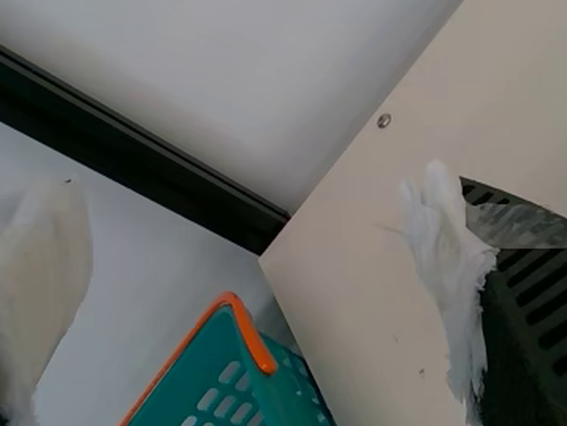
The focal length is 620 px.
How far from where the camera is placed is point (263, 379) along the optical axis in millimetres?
392

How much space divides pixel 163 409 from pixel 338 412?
190 millimetres

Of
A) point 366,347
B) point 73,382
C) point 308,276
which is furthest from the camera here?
point 73,382

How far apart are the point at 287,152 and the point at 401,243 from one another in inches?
7.41

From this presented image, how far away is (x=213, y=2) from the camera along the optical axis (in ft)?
1.66

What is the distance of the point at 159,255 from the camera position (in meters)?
0.61

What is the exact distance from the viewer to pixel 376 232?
0.47m

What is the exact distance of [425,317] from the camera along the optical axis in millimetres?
401

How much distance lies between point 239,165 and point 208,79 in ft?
0.30

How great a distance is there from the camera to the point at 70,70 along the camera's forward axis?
0.50m

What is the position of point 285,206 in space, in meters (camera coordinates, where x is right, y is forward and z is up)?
(0.003, 0.621, 0.007)

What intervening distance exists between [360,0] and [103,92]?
23.5 centimetres

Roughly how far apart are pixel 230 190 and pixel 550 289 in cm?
46.3

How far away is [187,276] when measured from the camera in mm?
627

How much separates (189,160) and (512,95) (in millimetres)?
273

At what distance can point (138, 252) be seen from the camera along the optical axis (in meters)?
0.60

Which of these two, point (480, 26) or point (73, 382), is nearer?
point (480, 26)

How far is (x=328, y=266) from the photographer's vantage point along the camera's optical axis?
1.626 ft

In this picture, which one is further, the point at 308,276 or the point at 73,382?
the point at 73,382

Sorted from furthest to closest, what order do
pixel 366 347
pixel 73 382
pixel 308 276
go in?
1. pixel 73 382
2. pixel 308 276
3. pixel 366 347

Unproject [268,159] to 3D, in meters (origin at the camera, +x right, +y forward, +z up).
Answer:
(-0.014, 0.592, 0.052)

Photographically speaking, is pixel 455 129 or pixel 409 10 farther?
pixel 409 10

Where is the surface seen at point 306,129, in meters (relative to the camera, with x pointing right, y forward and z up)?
(0.022, 0.587, 0.080)
